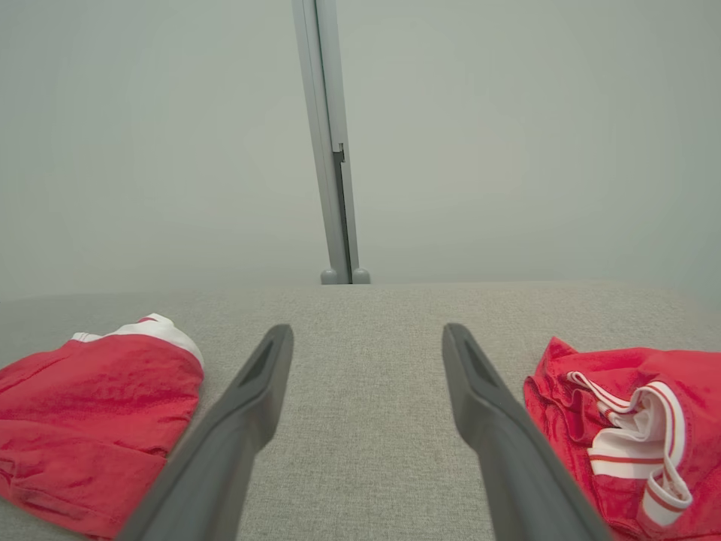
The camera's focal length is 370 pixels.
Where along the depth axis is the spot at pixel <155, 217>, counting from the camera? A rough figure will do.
84 cm
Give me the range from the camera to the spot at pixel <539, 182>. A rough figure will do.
71 cm
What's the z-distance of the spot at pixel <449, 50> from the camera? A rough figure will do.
64 cm
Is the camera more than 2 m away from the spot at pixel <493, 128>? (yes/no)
no
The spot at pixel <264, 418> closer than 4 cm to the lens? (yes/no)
no
